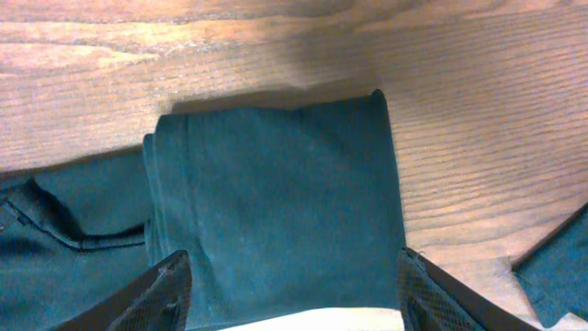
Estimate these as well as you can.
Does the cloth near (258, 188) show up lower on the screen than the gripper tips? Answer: No.
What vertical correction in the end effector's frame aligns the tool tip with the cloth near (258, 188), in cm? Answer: The gripper's vertical error to the cloth near (258, 188), expressed in its own frame, is 2.3 cm down.
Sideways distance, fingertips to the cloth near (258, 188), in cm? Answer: It's 2.2 cm to the left.
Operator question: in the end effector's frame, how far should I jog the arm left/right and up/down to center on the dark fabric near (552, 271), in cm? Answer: It's 20.1 cm to the right and 9.9 cm down in the gripper's frame.
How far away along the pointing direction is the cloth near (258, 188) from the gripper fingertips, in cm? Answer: I'd say 9.8 cm.
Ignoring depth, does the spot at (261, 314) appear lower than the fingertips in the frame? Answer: Yes.
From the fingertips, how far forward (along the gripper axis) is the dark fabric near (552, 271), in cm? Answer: 10.3 cm more.
